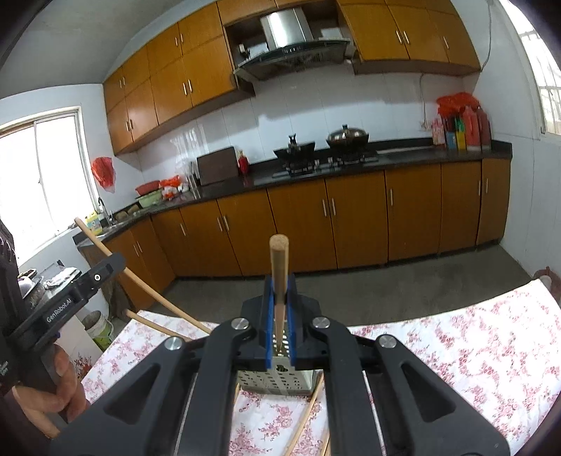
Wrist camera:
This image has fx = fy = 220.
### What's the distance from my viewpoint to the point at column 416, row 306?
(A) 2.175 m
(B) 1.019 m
B

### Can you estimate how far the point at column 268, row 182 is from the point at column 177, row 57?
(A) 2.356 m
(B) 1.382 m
B

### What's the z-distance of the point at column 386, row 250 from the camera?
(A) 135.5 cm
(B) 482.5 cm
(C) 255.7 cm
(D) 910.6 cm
A

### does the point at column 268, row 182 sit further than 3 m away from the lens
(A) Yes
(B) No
B

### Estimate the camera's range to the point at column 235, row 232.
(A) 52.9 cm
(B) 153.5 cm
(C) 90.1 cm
B

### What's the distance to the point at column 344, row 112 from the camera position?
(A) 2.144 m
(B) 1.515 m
B

